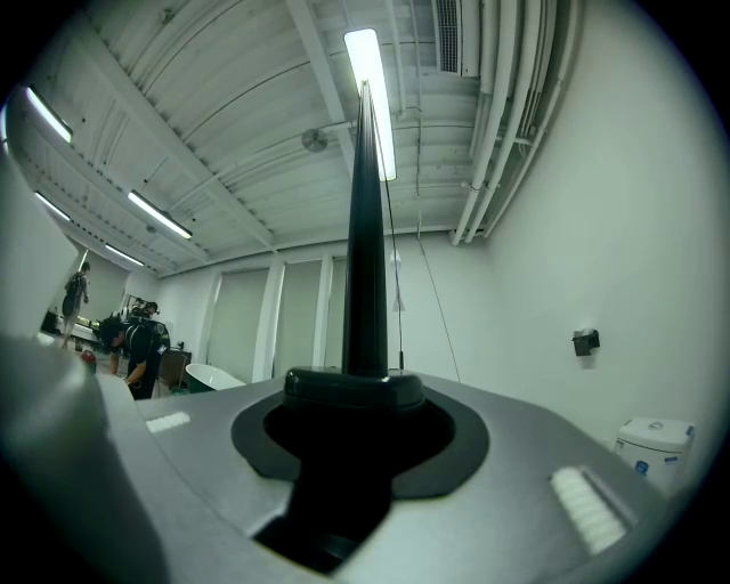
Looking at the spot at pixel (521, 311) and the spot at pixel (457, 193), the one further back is the spot at pixel (457, 193).
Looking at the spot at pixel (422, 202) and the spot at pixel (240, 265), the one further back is the spot at pixel (240, 265).
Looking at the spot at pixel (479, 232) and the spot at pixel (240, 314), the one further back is the spot at pixel (240, 314).
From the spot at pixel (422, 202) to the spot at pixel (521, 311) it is 1.60 m.
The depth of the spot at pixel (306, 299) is 2.34 m.
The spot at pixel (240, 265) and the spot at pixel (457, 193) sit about 3.56 m from each other.
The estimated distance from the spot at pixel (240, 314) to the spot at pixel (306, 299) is 1.28 m.
